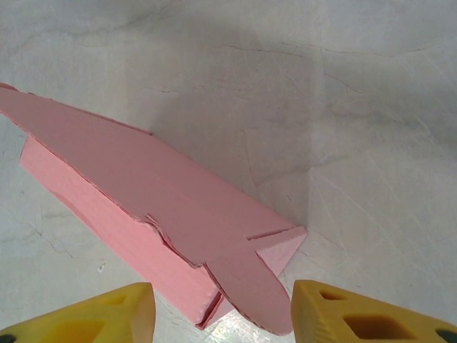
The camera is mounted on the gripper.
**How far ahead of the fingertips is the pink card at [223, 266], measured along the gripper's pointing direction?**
Approximately 1.4 cm

